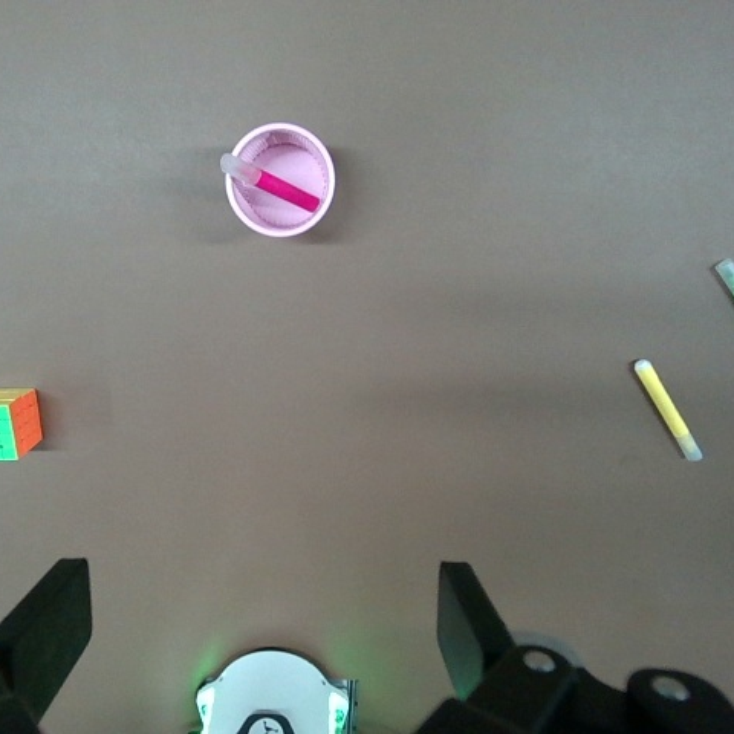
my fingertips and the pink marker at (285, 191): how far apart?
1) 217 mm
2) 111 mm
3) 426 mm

3

